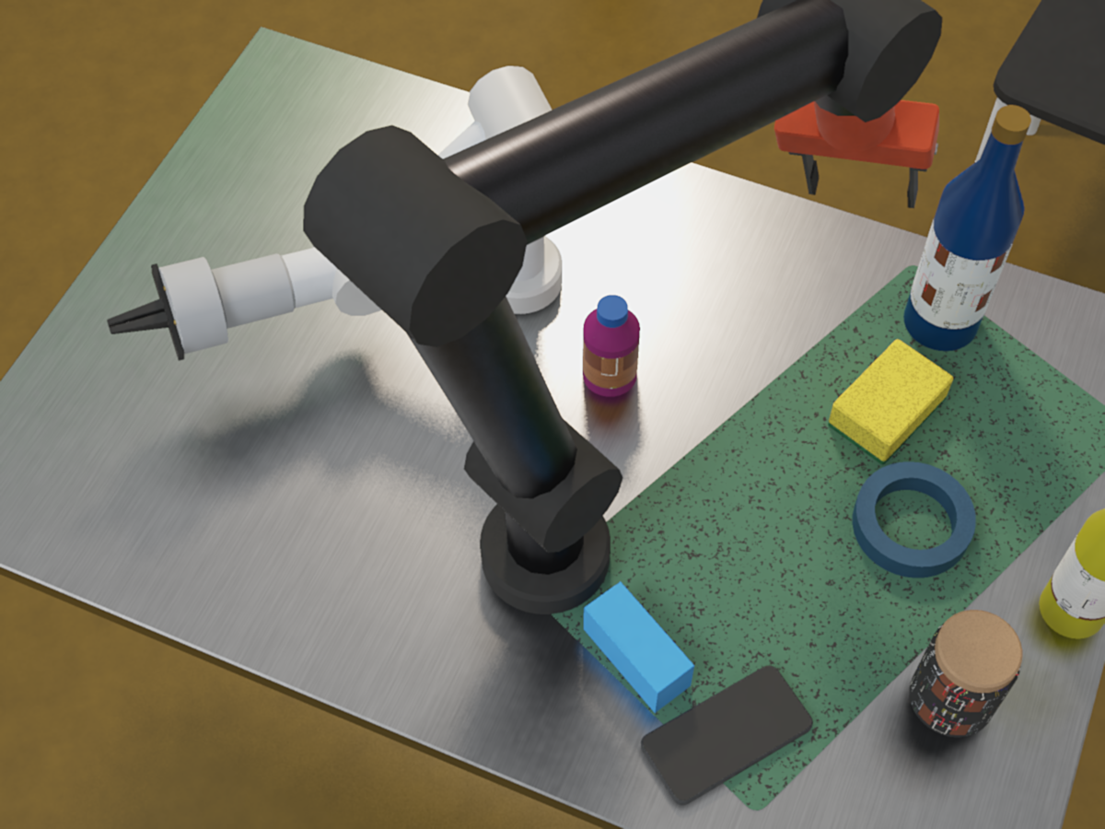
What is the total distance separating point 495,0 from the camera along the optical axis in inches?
121.41

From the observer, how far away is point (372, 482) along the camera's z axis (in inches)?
58.09

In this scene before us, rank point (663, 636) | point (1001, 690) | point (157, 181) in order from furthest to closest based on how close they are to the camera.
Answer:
point (157, 181), point (663, 636), point (1001, 690)

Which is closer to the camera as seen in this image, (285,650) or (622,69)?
(285,650)

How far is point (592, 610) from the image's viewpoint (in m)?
1.350

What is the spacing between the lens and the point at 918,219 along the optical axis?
9.116 ft

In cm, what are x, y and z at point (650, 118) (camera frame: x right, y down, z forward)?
(6.2, -18.8, 97.1)

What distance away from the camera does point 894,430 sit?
1.453 meters

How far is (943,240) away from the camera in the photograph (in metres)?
1.425

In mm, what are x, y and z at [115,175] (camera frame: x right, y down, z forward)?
(-815, -446, 2850)

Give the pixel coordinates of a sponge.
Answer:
(889, 402)

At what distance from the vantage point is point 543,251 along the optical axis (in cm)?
155.1

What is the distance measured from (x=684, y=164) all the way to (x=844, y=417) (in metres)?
0.525

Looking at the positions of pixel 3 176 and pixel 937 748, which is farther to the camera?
pixel 3 176

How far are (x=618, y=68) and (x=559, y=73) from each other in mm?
116

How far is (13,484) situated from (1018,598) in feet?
3.145

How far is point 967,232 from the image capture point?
4.569ft

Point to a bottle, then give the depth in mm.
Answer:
[610,347], 1455 mm

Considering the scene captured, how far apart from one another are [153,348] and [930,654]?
2.696 ft
